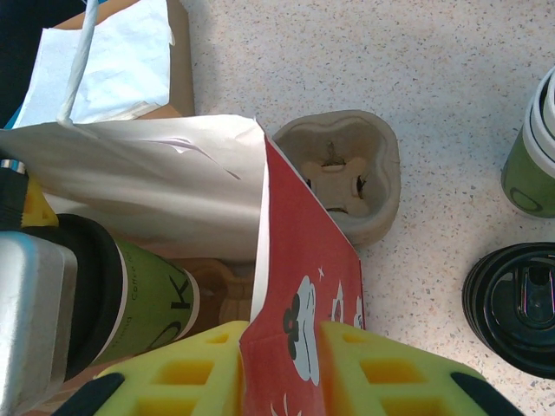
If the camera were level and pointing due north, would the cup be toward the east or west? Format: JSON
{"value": "east"}
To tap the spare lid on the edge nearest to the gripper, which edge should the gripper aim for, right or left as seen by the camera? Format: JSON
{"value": "left"}
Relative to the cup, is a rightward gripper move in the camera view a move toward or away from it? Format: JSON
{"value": "toward"}
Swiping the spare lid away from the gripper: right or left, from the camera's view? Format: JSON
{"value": "right"}
